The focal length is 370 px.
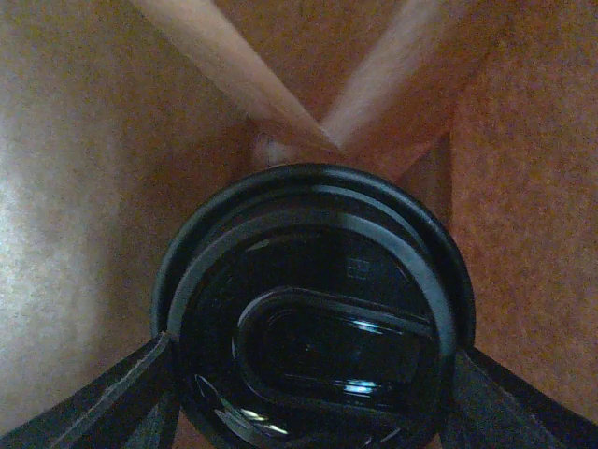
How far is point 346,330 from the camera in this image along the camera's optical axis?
0.09 meters

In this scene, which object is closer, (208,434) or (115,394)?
(115,394)

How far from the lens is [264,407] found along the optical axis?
3.57 inches

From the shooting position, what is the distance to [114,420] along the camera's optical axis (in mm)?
69

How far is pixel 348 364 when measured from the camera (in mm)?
89

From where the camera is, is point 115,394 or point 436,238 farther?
point 436,238

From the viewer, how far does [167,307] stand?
99 mm

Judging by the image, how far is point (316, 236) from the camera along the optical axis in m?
0.08

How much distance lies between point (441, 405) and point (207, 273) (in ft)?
0.21

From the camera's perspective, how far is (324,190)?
0.09 meters

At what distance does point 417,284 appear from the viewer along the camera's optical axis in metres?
0.08

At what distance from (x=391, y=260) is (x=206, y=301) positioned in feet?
0.15

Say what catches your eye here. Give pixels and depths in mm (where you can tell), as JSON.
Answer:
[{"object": "bag", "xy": [84, 206]}, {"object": "round black lid", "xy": [318, 309], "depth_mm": 85}]

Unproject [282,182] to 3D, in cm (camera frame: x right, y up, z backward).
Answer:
(-0.3, 1.1, -9.3)

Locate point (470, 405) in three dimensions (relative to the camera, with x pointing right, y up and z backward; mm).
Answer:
(39, -39, -80)

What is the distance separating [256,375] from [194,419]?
2.1 centimetres
